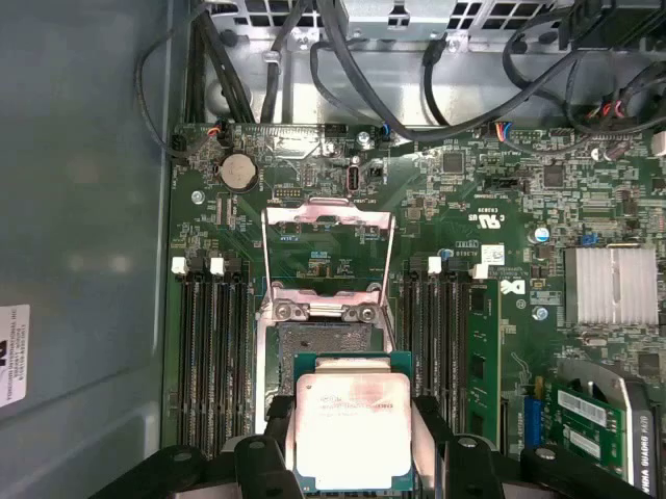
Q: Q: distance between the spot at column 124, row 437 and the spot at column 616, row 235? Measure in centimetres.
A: It comes to 28 cm.
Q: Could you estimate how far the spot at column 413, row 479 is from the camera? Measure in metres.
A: Somewhere near 0.16 m.
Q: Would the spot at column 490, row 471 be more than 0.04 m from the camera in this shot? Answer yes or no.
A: Yes
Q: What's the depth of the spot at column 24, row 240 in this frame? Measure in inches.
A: 5 in.
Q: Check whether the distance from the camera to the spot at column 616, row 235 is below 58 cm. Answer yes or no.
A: Yes
